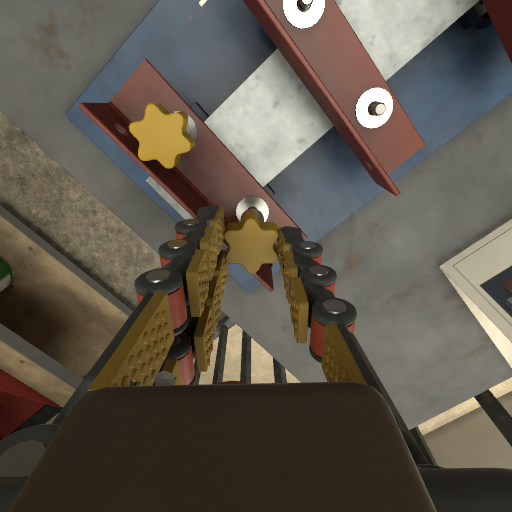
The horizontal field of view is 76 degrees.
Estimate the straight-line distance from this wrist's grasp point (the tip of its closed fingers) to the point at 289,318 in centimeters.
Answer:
19.7

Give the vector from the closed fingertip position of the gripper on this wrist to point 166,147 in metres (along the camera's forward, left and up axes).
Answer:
(0.006, 0.046, 0.059)

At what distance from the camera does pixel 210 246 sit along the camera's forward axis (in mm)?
134

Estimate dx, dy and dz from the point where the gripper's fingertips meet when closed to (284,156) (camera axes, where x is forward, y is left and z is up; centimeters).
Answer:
(5.9, -2.2, 7.1)

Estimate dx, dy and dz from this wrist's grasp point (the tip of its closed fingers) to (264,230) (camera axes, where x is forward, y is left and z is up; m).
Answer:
(0.006, -0.007, 0.014)

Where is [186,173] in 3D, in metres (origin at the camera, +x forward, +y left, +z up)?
(0.230, 0.049, 0.058)

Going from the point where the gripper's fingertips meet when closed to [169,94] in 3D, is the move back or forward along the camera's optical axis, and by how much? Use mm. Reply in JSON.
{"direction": "forward", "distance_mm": 40}

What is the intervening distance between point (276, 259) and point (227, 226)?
0.108ft

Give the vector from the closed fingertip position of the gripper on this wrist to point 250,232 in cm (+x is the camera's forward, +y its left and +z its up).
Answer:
(0.6, 0.0, 1.3)

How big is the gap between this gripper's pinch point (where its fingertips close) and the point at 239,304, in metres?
0.181

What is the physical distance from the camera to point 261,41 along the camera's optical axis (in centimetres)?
23.7

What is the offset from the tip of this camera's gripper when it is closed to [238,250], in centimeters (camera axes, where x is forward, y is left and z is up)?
(1.1, 0.7, 0.4)

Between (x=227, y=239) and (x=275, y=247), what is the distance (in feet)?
0.094

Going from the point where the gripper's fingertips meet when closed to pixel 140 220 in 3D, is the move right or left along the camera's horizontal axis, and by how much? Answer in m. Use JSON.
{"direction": "left", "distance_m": 0.105}

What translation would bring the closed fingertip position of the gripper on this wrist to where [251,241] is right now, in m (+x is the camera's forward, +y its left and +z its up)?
(0.008, 0.000, 0.009)

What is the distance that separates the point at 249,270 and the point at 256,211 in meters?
0.048

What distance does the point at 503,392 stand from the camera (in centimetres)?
158.9

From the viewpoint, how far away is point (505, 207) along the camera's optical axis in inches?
11.81

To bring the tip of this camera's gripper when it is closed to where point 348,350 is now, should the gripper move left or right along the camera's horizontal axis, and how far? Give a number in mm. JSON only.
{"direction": "right", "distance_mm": 28}

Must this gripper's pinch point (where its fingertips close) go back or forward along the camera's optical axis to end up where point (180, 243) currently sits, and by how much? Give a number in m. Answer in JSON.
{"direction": "back", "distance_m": 0.042}
